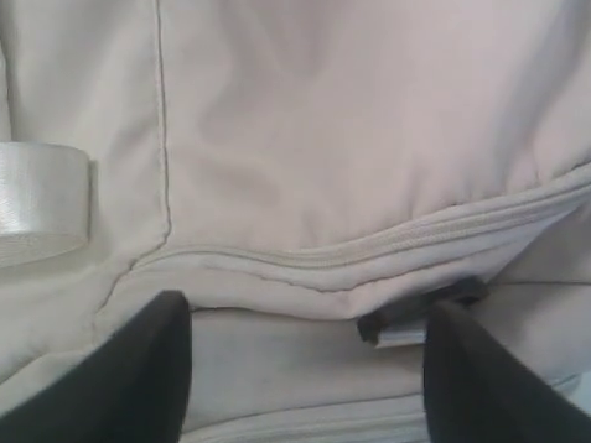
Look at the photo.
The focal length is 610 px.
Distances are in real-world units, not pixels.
Please compute the straight-line distance between the spot at [84, 412] and the spot at [451, 358]. Round it.
It comes to 0.06 m.
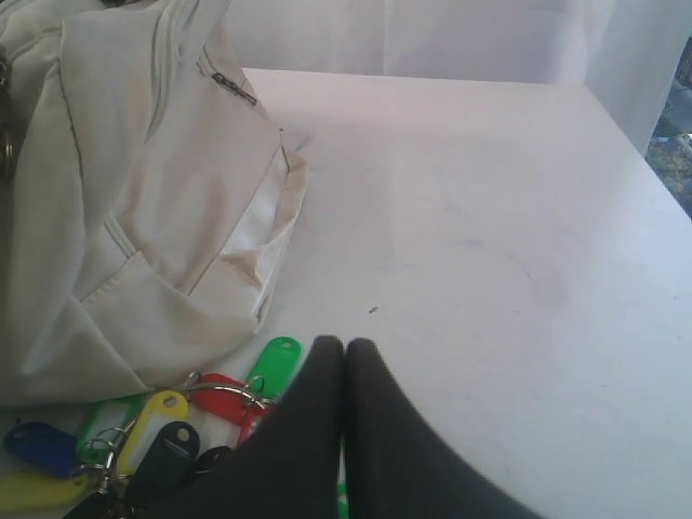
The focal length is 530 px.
Please compute the straight-line distance between the spot at [548, 372] and the spot at [189, 394]. Round it.
It comes to 0.21 m.
